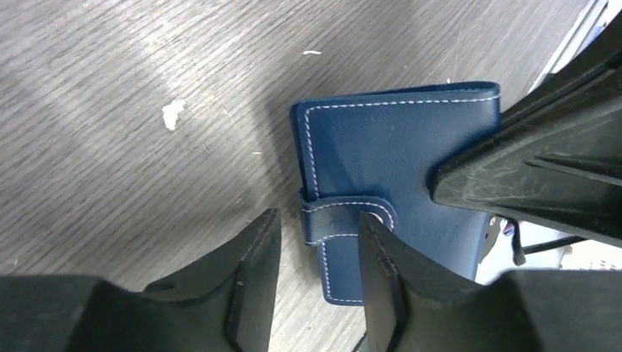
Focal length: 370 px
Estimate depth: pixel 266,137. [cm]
The camera is 15.0 cm from pixel 266,137.
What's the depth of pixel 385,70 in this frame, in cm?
I'd estimate 19.1 cm.
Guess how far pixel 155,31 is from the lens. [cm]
It's about 11.3 cm away.
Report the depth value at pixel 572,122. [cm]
I'd estimate 11.9 cm.
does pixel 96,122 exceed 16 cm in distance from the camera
No.
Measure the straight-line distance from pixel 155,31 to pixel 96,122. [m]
Just about 0.032 m.
